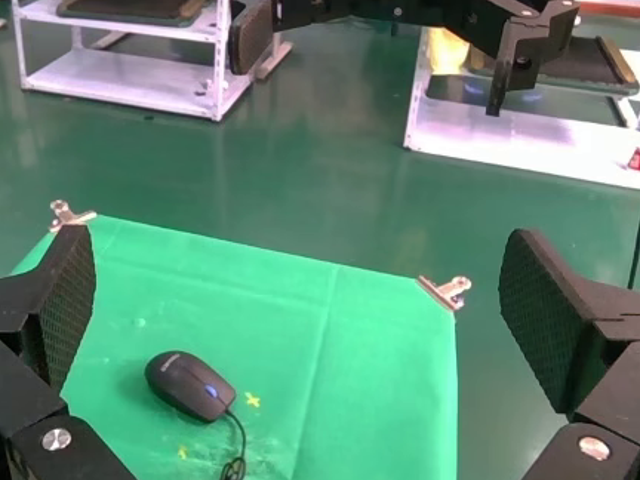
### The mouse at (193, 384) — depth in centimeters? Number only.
64.9

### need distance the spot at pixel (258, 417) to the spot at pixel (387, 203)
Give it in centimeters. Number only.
161.4

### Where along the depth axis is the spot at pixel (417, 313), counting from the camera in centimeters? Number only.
82.7

